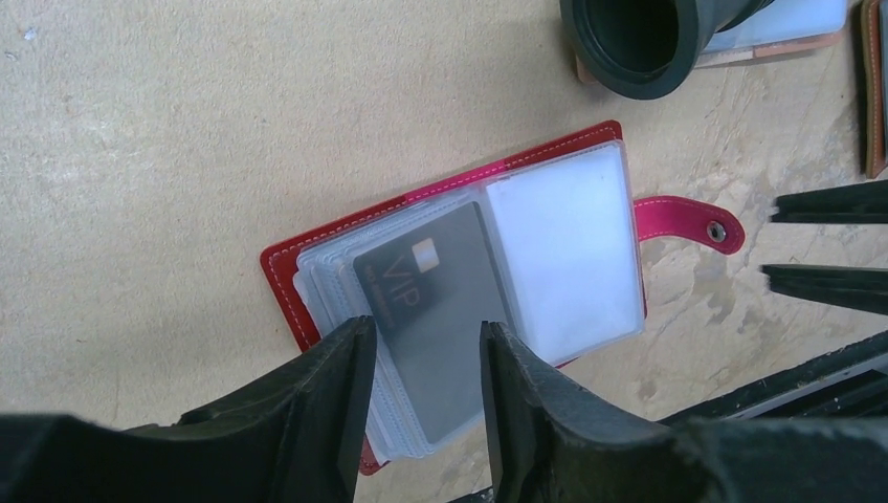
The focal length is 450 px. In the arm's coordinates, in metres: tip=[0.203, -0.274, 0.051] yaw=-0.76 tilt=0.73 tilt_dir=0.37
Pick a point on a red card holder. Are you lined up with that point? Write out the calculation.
Red card holder: at (670, 215)
Where the gripper would land if lowered straight down: (409, 309)
Gap right in the picture ≈ 0.132 m
Gap up in the picture ≈ 0.031 m
Picture right, in the arm's axes = (cos(yaw), sin(yaw)) = (cos(-0.76), sin(-0.76)) = (0.725, -0.689)
Picture up, in the arm's axes = (-sin(yaw), cos(yaw)) = (0.689, 0.725)
Move = gap right · picture right + gap up · picture up = 0.132 · (0.725, -0.689) + 0.031 · (0.689, 0.725) = (0.117, -0.068) m
New position = tip + move = (0.203, -0.274) + (0.117, -0.068) = (0.320, -0.342) m
Length of the move = √(0.117² + (-0.068)²) = 0.135 m
Lined up (within 0.02 m)? 0.135 ≥ 0.02, so no
